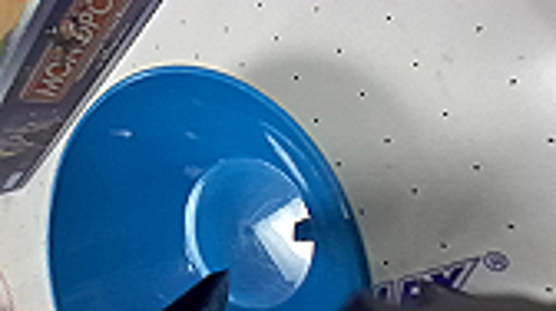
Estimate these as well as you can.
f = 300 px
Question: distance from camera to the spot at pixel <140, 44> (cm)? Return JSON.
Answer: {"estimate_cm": 20.8}

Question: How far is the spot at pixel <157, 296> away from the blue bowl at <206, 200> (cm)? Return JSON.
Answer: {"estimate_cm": 6.1}

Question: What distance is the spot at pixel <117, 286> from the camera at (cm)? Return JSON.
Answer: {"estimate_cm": 16.7}

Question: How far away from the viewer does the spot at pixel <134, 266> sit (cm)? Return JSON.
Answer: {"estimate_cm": 17.3}

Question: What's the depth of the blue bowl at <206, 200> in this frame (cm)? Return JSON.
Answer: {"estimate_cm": 17.9}

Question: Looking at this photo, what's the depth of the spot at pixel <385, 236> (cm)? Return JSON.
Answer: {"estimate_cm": 13.6}

